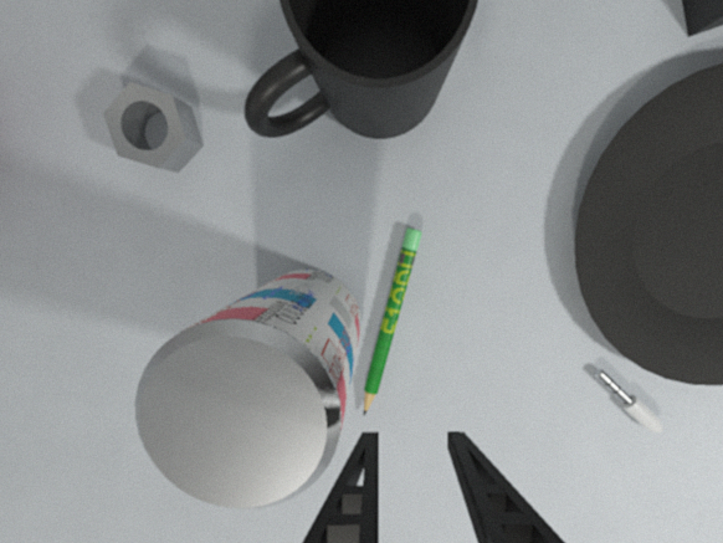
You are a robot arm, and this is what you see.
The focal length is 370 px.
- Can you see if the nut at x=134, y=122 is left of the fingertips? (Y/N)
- Y
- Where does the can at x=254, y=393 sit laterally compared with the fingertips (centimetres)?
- Left by 4.8 cm
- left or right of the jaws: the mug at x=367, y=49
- Left
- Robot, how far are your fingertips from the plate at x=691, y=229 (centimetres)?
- 22.2 cm
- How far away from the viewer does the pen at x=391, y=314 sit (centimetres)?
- 22.4 cm
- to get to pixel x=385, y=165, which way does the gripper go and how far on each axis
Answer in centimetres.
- Left by 0.6 cm, then up by 10.2 cm, then forward by 12.1 cm
